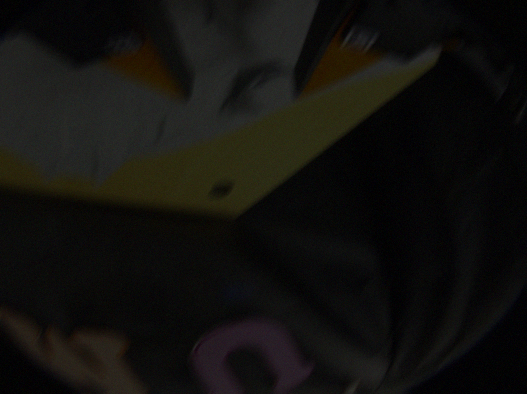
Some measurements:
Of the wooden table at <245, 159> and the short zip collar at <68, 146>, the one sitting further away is the wooden table.
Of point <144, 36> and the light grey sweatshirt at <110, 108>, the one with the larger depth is the light grey sweatshirt at <110, 108>.
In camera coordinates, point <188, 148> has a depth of 13 in.
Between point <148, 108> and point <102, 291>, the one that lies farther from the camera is point <102, 291>.
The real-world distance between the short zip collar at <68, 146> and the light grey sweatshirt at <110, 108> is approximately 5 in.
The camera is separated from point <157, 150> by 12 in.
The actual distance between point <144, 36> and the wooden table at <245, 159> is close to 15 in.
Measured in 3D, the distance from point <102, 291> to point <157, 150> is 13 in.
